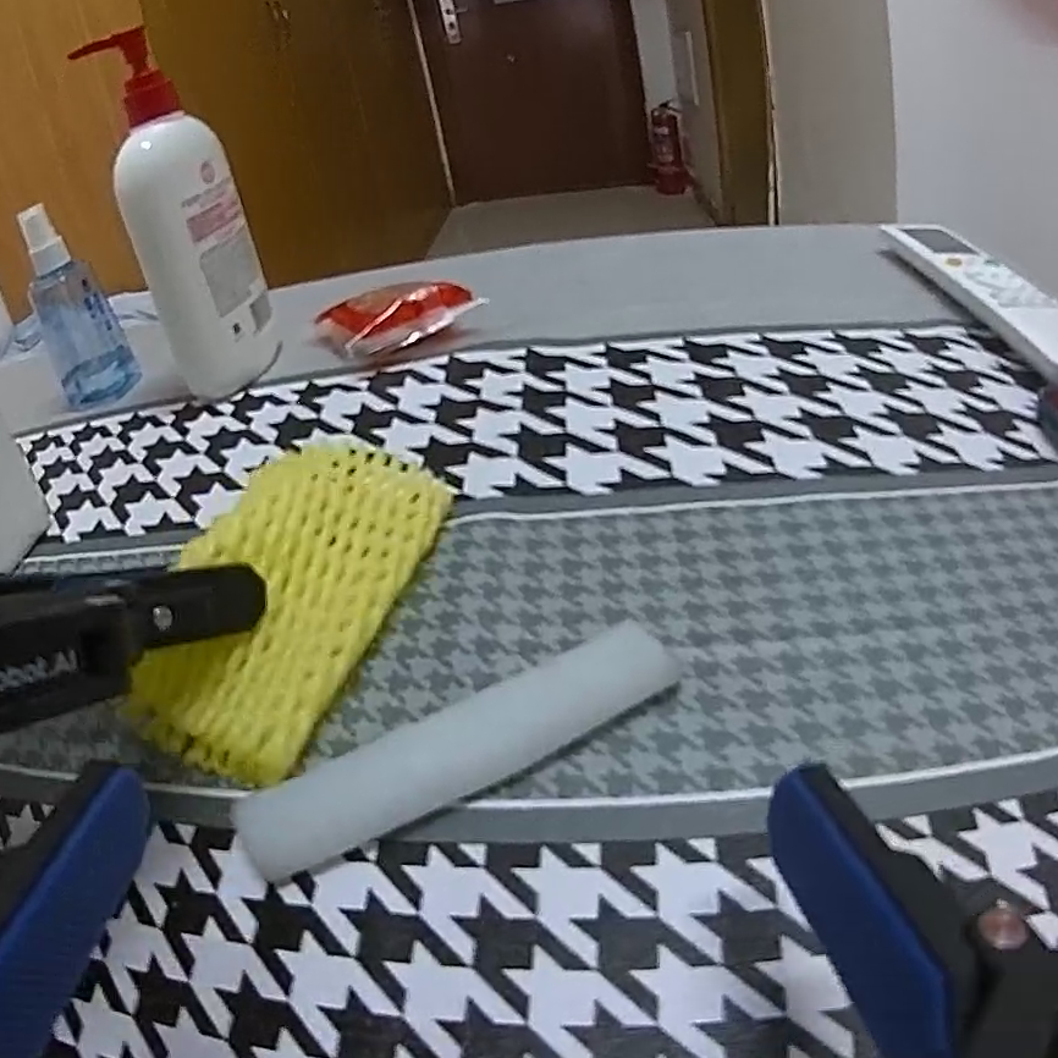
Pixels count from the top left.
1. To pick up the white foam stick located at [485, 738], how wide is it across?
I'd say 2.0 centimetres.
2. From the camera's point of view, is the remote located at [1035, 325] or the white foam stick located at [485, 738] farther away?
The remote is more distant.
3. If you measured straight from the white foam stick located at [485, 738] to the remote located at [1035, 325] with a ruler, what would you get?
It's about 29.9 centimetres.
